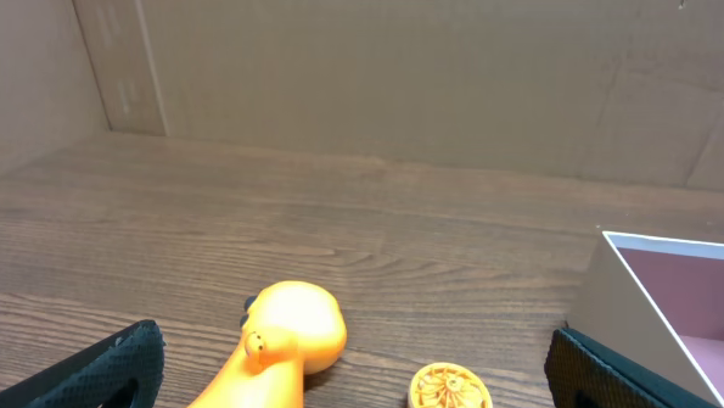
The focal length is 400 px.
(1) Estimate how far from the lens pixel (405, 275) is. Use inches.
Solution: Approx. 15.0 in.
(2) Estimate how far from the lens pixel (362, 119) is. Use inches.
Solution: Approx. 23.4 in.
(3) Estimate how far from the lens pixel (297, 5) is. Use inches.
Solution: Approx. 20.7 in.
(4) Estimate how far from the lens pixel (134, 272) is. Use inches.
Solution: Approx. 14.4 in.
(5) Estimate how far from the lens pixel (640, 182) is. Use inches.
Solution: Approx. 22.8 in.
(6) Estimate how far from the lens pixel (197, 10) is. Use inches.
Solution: Approx. 21.6 in.
